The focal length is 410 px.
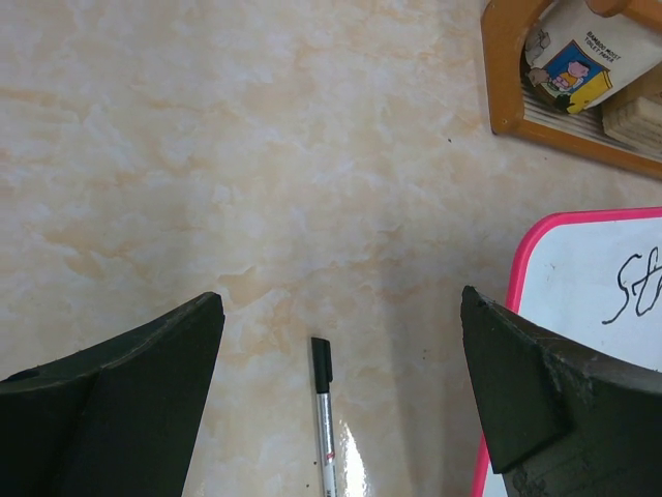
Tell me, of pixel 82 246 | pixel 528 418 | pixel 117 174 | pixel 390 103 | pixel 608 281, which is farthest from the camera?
pixel 390 103

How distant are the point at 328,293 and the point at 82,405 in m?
0.278

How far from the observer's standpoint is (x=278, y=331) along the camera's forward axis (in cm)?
32.3

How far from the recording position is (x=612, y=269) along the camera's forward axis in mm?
229

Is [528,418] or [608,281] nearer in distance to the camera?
[528,418]

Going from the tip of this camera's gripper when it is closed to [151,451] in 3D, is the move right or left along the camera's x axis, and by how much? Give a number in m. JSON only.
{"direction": "left", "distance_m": 0.045}

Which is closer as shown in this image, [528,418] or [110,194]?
[528,418]

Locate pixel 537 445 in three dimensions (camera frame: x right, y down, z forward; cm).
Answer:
(4.4, 4.3, 8.8)

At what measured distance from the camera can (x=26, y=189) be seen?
0.288m

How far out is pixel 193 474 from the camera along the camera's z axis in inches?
10.84

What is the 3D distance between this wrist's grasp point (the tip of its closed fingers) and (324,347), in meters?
0.184

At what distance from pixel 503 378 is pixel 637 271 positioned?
19.0 centimetres

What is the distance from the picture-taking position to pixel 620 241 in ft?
0.735

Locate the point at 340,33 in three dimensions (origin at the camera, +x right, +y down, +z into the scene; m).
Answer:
(0.005, -0.233, 0.434)

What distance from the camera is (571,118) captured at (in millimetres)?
510

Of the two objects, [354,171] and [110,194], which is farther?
[354,171]

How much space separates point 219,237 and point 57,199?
11.9cm

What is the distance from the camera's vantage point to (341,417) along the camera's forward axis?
1.052ft

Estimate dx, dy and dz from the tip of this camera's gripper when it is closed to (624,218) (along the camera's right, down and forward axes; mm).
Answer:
(157, -36, 70)

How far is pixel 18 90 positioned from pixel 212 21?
176 millimetres

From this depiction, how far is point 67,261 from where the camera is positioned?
0.933 ft

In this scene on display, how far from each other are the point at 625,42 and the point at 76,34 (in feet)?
1.670

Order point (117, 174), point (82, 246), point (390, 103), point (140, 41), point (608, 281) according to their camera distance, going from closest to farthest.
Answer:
point (608, 281) < point (82, 246) < point (117, 174) < point (140, 41) < point (390, 103)

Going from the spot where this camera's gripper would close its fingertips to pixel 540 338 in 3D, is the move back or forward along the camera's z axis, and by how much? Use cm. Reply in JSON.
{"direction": "back", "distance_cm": 5.3}

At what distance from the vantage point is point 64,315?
10.82 inches

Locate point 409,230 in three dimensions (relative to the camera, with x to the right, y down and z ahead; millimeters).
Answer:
(71, -18, 393)

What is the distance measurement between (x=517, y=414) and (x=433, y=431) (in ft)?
0.901
